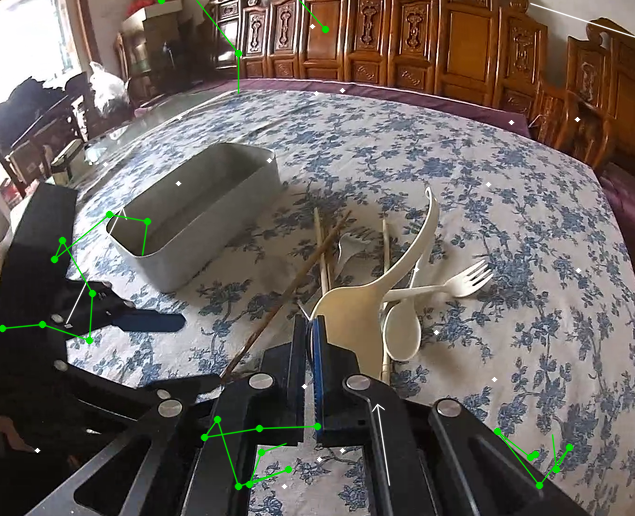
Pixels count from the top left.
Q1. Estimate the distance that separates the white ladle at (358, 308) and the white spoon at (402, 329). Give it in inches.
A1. around 3.1 inches

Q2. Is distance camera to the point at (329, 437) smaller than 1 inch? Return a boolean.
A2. false

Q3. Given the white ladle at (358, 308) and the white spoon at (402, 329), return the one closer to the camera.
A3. the white ladle

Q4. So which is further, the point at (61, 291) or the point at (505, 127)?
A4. the point at (505, 127)

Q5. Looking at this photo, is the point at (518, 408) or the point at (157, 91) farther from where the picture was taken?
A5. the point at (157, 91)

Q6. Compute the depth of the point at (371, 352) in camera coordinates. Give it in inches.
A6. around 6.1 inches

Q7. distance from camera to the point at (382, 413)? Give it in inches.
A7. around 2.6 inches

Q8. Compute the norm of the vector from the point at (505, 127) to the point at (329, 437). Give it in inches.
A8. around 43.3 inches

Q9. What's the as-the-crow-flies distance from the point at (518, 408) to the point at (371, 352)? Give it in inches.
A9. around 5.6 inches

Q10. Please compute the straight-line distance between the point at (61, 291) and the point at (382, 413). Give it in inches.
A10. around 8.0 inches

